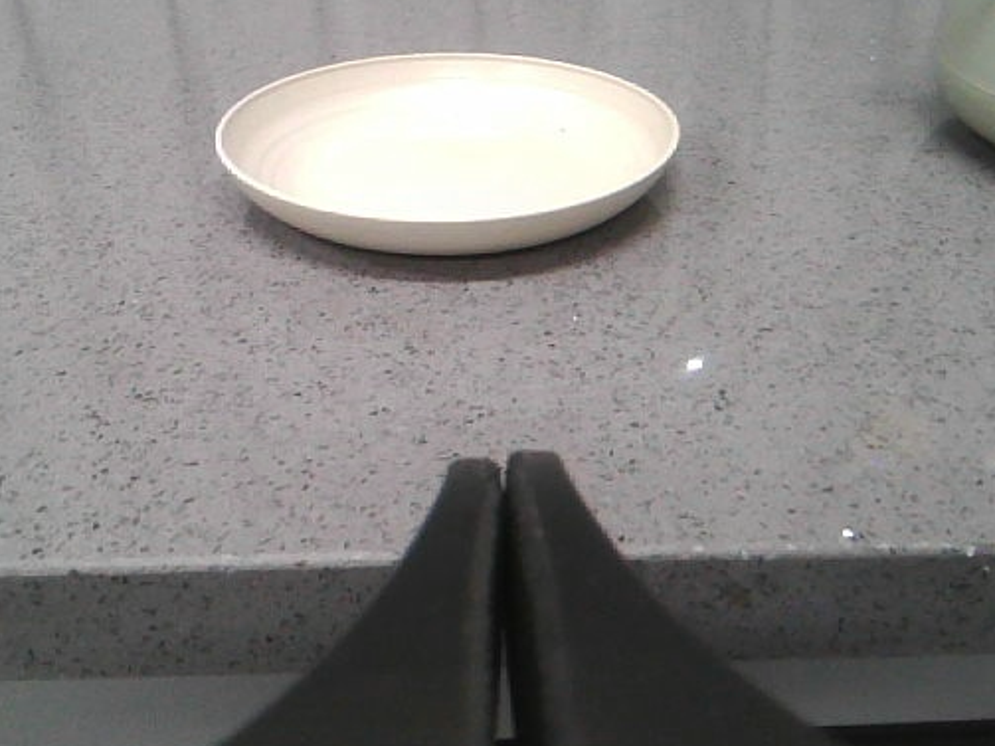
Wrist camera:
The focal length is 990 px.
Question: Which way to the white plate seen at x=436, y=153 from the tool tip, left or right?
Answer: Left

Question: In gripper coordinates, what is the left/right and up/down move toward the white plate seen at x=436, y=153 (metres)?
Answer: Left by 0.022 metres and down by 0.042 metres

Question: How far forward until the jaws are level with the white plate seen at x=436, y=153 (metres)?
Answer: 0.341 metres

